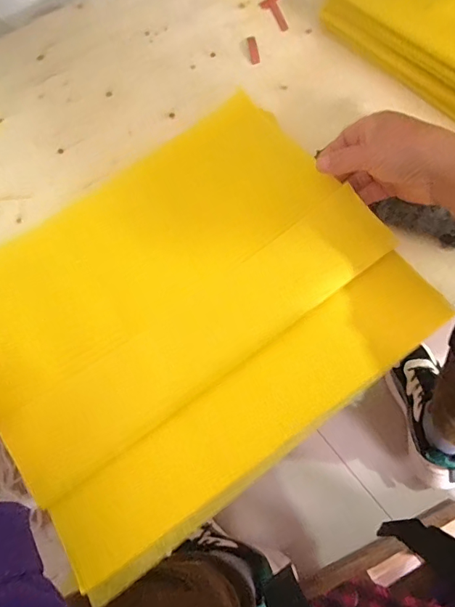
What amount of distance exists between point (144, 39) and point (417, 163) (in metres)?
0.431

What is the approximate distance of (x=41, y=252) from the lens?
1.354 ft

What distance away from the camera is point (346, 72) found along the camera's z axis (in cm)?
50.1

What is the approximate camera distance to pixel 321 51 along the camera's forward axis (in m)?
0.520

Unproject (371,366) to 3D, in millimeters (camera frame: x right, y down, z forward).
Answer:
(120, 52, 348)

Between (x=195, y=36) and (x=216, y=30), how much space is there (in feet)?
0.095

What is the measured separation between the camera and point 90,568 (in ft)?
1.021

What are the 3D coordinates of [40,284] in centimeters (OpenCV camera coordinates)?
(-17.1, -1.8, 39.7)

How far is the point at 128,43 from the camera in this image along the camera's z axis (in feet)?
1.858

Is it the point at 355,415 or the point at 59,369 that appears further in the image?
the point at 355,415

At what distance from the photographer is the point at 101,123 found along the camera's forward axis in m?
0.523

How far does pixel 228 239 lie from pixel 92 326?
147 millimetres

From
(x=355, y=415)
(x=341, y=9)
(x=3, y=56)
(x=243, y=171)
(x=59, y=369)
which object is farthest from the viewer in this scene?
(x=355, y=415)

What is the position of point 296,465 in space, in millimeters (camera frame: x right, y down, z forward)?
(124, 287, 749)

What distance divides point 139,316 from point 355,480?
0.543 m

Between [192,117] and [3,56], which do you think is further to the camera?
[3,56]

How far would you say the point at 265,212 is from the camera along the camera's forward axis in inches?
15.84

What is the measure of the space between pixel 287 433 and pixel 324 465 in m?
0.460

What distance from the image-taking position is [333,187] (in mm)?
391

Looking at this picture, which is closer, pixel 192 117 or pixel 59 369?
pixel 59 369

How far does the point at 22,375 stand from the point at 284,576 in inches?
10.62

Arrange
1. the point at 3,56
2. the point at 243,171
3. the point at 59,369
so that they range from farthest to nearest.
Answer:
1. the point at 3,56
2. the point at 243,171
3. the point at 59,369

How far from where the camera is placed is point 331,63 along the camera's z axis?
0.510 metres
